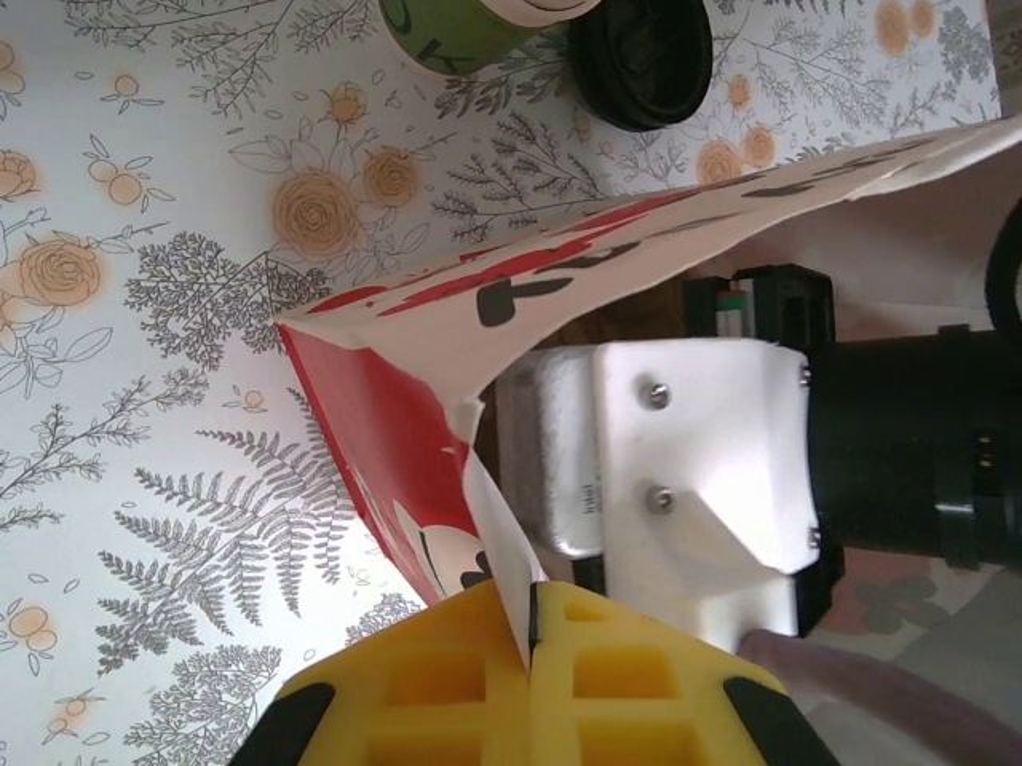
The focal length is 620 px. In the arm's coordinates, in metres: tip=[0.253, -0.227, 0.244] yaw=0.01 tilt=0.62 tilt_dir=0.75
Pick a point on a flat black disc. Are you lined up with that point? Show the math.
Flat black disc: pixel (642, 63)
Going straight down, the gripper lands at: (298, 439)
Offset right in the image ≈ 0.188 m
Offset up in the image ≈ 0.204 m
Image right, in the arm's axes = (cos(yaw), sin(yaw)) = (cos(0.01), sin(0.01)) = (1.000, 0.010)
Image up, in the arm's axes = (-sin(yaw), cos(yaw)) = (-0.010, 1.000)
Move = offset right * image right + offset up * image up = 0.188 * (1.000, 0.010) + 0.204 * (-0.010, 1.000) = (0.186, 0.206) m
Goal = tip + move = (0.253, -0.227) + (0.186, 0.206) = (0.439, -0.021) m
Length of the move = sqrt(0.186^2 + 0.206^2) = 0.278 m
Lined up (within 0.02 m)? 0.278 >= 0.02, so no
